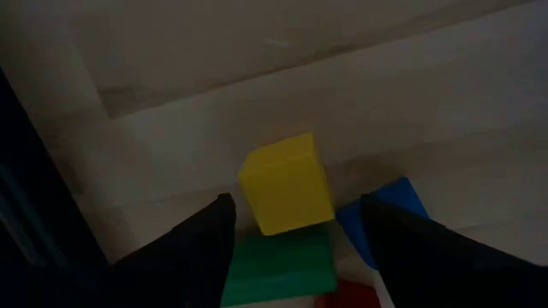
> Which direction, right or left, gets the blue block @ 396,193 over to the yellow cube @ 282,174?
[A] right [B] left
B
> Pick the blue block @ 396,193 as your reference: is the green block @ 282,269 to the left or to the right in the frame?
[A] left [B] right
A
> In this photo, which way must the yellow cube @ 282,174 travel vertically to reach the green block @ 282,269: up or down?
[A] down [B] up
A
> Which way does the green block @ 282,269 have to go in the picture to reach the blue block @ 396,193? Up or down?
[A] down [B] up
B
